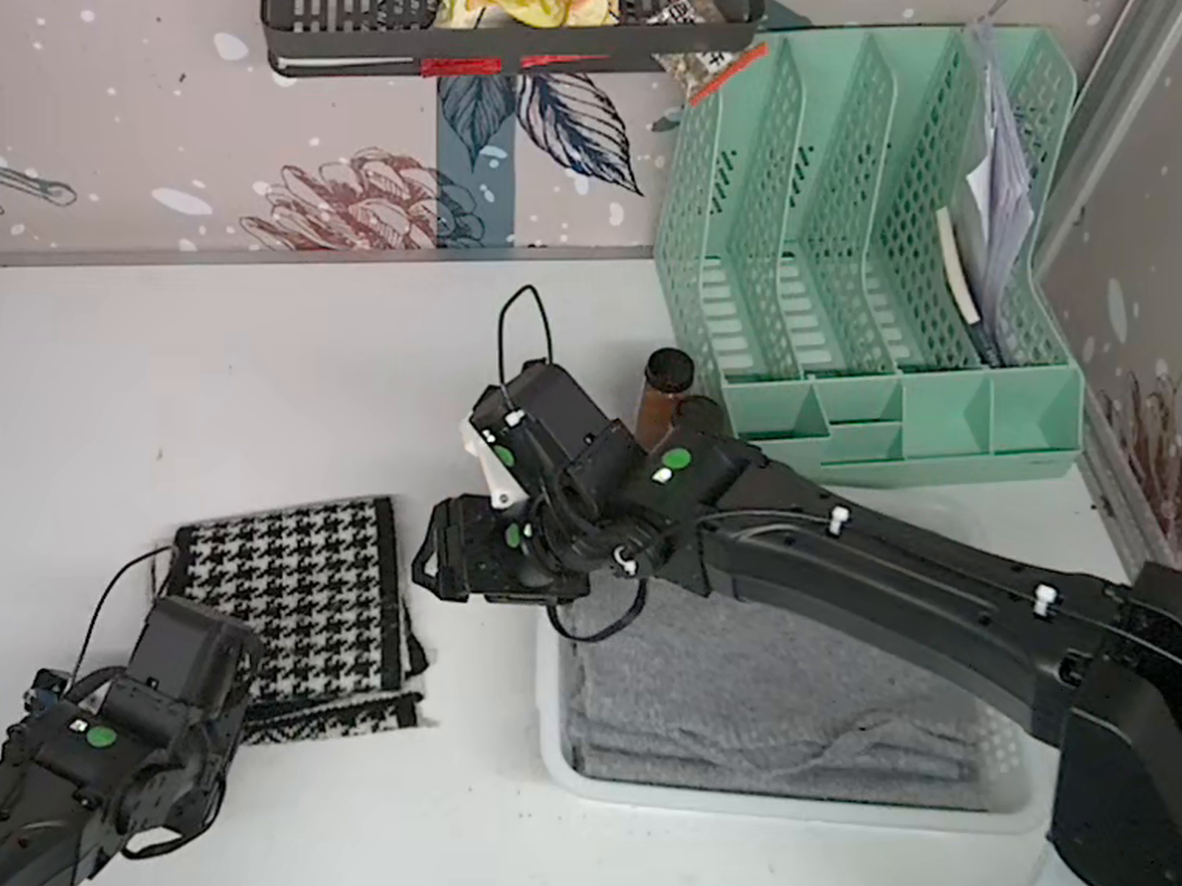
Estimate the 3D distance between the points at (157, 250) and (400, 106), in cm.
32.8
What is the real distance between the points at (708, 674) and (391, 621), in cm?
24.9
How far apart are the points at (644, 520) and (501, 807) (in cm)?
37.8
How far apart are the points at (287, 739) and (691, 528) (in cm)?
44.4
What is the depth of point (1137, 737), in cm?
43.5
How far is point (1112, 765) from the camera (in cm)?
44.3
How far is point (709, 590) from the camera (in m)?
0.601
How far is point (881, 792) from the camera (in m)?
0.788
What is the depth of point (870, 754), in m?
0.799
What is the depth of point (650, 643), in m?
0.846
